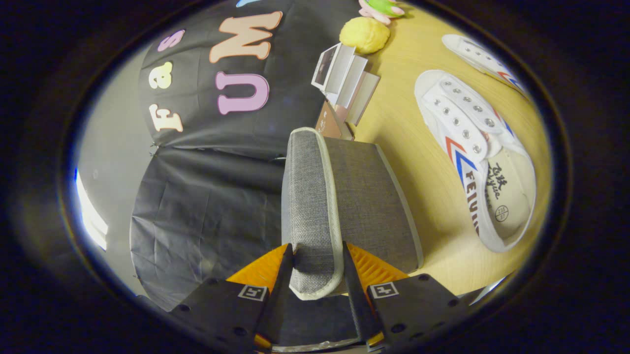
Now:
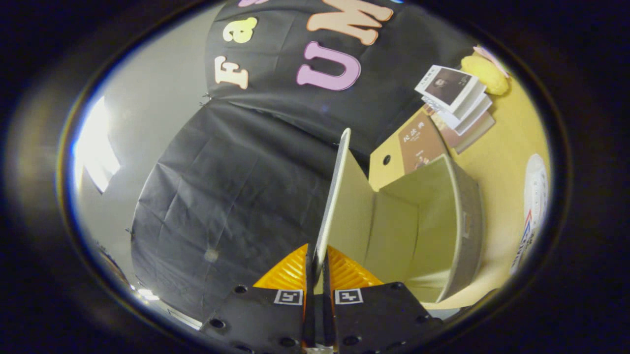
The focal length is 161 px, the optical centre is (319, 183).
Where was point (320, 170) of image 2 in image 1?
[266, 187]
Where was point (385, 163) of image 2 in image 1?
hidden
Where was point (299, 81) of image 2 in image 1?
[222, 112]
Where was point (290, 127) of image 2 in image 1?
[229, 155]
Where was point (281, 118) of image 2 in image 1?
[220, 149]
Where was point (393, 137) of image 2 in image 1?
hidden
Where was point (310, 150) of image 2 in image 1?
[252, 171]
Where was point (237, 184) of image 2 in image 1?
[199, 218]
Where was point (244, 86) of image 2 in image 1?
[180, 129]
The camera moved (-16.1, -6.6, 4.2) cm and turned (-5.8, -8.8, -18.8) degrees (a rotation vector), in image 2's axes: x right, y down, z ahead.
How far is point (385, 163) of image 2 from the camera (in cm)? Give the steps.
Same point in image 1: hidden, so can't triangulate
Depth ~ 71.0 cm
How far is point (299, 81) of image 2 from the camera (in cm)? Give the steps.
Same point in image 1: (222, 112)
Lens distortion: too large to triangulate
Depth ~ 74.3 cm
